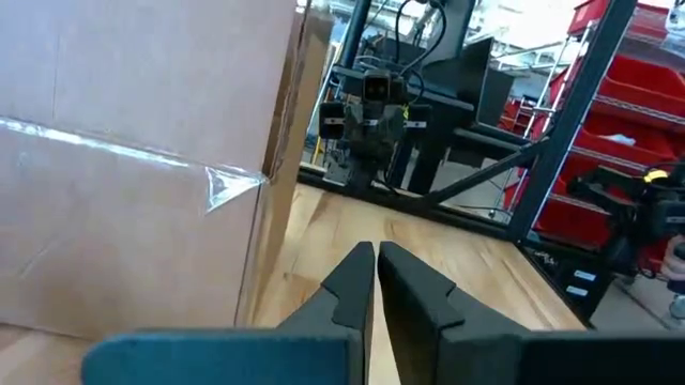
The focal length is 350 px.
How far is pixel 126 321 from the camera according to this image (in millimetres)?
247

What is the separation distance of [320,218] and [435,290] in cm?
48.2

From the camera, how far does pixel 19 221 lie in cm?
22.1

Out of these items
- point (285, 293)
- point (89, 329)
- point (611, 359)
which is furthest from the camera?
point (285, 293)

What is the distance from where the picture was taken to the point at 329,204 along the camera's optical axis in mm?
624

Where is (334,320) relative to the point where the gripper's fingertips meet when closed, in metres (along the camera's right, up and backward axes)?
(-0.012, -0.002, 0.050)

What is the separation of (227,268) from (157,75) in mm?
127

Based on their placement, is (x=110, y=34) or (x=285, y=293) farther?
(x=285, y=293)

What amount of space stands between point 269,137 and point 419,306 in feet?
0.533

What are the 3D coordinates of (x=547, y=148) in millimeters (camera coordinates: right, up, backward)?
(420, 100, -716)

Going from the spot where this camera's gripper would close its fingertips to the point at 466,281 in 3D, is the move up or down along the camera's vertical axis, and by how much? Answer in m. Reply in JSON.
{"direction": "down", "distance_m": 0.102}

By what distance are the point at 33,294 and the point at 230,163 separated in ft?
0.574

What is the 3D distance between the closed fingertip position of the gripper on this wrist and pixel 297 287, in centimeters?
27.2

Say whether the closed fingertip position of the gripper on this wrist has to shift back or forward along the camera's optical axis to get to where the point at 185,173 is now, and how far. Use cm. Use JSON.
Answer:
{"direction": "forward", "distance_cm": 10.3}

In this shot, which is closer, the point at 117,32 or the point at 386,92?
the point at 117,32

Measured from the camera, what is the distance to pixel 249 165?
0.212 metres

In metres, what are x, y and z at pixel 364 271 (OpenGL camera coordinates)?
(0.004, -0.018, -0.082)

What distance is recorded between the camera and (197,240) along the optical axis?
22.7 centimetres

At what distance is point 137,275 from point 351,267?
21.3cm

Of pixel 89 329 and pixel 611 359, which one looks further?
pixel 89 329

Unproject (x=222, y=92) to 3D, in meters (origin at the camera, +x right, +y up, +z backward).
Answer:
(-0.071, 0.060, -0.198)

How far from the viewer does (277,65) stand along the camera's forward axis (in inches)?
7.62

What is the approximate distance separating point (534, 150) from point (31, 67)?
0.791 meters

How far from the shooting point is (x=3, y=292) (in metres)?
0.238

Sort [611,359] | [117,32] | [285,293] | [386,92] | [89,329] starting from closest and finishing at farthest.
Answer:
[611,359] → [117,32] → [89,329] → [285,293] → [386,92]

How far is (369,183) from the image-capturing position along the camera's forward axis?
742mm

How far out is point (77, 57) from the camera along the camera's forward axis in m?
0.192
